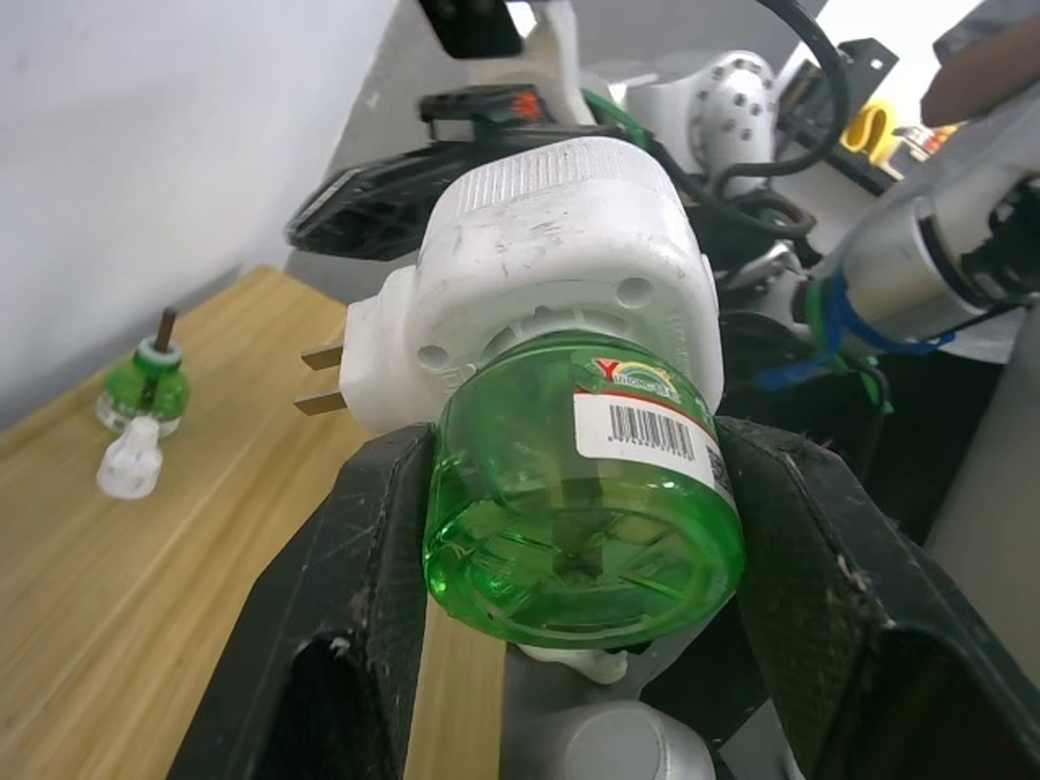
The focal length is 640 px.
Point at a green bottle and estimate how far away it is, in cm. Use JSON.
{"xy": [584, 504], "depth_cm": 7.2}
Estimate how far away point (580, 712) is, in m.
0.385
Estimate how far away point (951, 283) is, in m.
0.288
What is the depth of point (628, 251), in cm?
9.2
